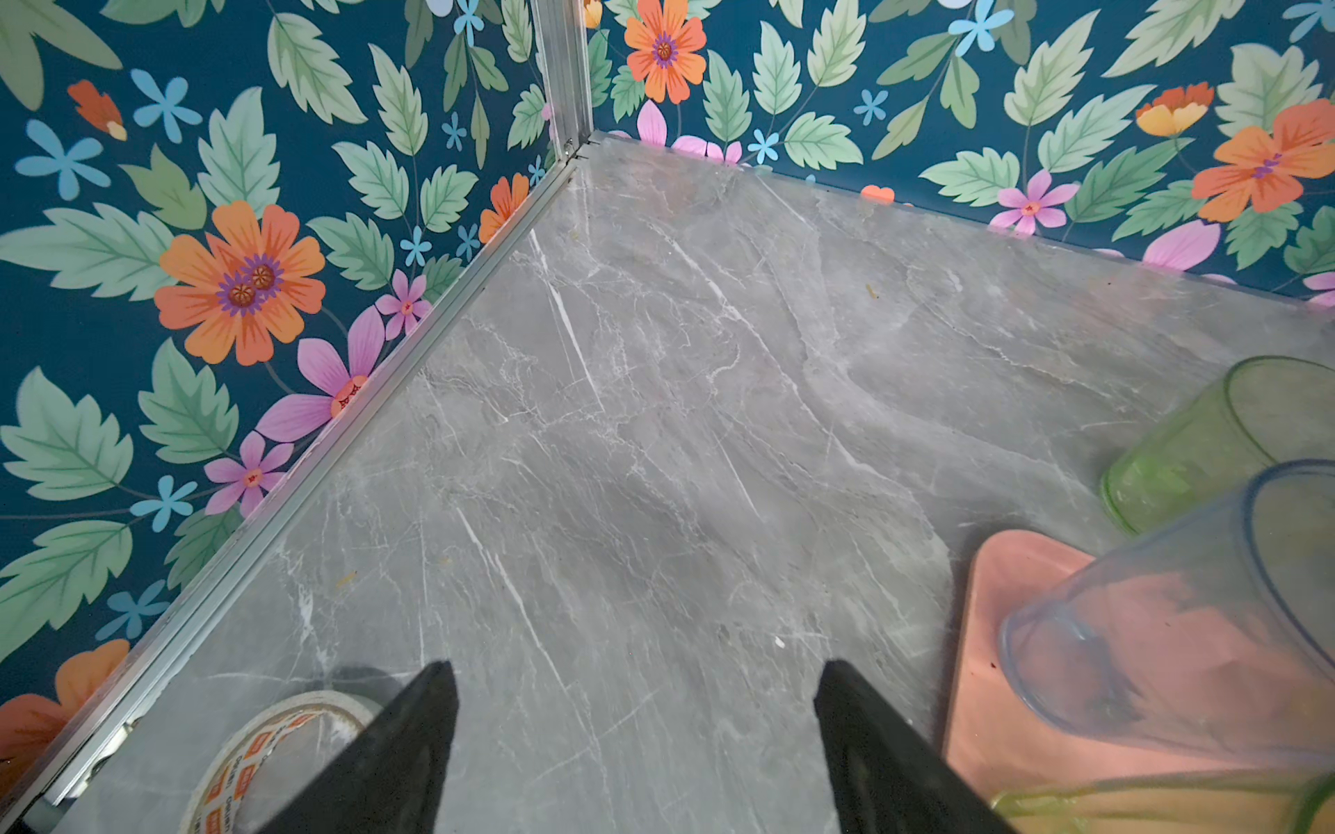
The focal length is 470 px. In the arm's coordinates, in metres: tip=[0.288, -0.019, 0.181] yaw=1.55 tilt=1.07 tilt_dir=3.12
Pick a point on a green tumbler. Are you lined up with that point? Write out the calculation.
Green tumbler: at (1193, 473)
Spot straight below the gripper: (634, 736)
Offset right in the picture ≈ 0.289 m
Offset up in the picture ≈ 0.103 m
Picture right, in the arm's axes = (cos(yaw), sin(yaw)) = (cos(1.55), sin(1.55)) = (0.021, 1.000)
Picture up, in the arm's axes = (-sin(yaw), cos(yaw)) = (-1.000, 0.021)
Move = offset right × picture right + offset up × picture up = 0.289 × (0.021, 1.000) + 0.103 × (-1.000, 0.021) = (-0.097, 0.291) m
Target = tip + move = (0.288, -0.019) + (-0.097, 0.291) = (0.191, 0.272) m
Distance to move = √((-0.097)² + 0.291²) = 0.307 m
Lined up (within 0.02 m)? 0.307 ≥ 0.02, so no
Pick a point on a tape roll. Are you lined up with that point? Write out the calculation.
Tape roll: at (215, 800)
Spot straight below the gripper: (634, 736)
Offset right in the picture ≈ -0.189 m
Offset up in the picture ≈ -0.024 m
Picture right, in the arm's axes = (cos(yaw), sin(yaw)) = (cos(1.55), sin(1.55)) = (0.021, 1.000)
Picture up, in the arm's axes = (-sin(yaw), cos(yaw)) = (-1.000, 0.021)
Move = offset right × picture right + offset up × picture up = -0.189 × (0.021, 1.000) + (-0.024) × (-1.000, 0.021) = (0.020, -0.190) m
Target = tip + move = (0.288, -0.019) + (0.020, -0.190) = (0.308, -0.209) m
Distance to move = √(0.020² + (-0.190)²) = 0.191 m
Lined up (within 0.02 m)? 0.191 ≥ 0.02, so no
